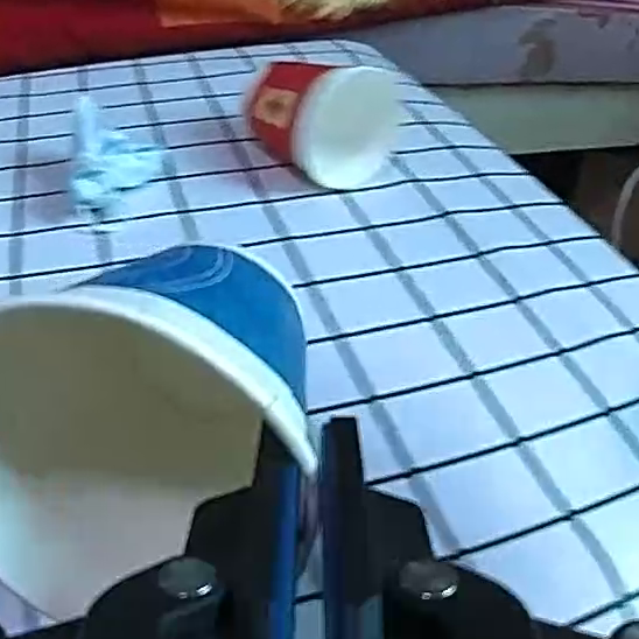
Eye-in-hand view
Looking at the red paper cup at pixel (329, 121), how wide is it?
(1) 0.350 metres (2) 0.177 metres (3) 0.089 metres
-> 3
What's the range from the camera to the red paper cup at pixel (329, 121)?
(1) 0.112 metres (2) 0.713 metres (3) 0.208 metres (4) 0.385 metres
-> 4
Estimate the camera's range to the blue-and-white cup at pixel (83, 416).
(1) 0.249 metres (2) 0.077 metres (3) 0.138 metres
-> 3
